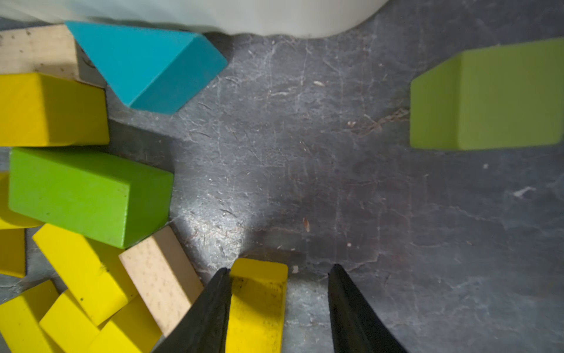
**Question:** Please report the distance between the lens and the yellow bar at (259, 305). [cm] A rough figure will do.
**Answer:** About 10 cm.

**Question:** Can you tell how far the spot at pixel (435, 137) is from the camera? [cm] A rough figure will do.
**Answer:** It's about 8 cm away.

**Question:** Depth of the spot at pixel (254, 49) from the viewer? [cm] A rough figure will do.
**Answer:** The camera is 10 cm from the spot at pixel (254, 49).

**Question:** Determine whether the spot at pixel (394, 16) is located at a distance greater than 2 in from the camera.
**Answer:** Yes

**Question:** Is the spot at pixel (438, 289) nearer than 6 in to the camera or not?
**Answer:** Yes

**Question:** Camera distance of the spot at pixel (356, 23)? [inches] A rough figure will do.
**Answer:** The spot at pixel (356, 23) sits about 3 in away.

